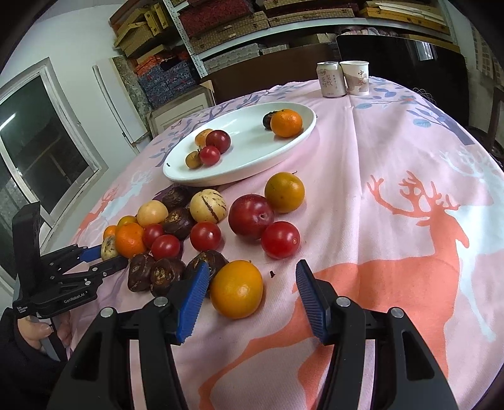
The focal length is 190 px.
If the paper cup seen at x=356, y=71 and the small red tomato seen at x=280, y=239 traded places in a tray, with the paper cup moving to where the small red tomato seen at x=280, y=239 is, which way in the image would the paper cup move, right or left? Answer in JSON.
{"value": "left"}
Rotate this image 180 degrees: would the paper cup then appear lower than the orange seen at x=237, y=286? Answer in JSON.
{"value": "yes"}
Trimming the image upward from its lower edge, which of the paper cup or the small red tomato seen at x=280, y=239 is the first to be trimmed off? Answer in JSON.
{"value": "the small red tomato"}
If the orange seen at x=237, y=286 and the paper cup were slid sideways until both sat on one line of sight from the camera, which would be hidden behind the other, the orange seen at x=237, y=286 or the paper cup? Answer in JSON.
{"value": "the paper cup"}
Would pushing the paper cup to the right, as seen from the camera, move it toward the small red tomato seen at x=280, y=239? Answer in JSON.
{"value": "no"}
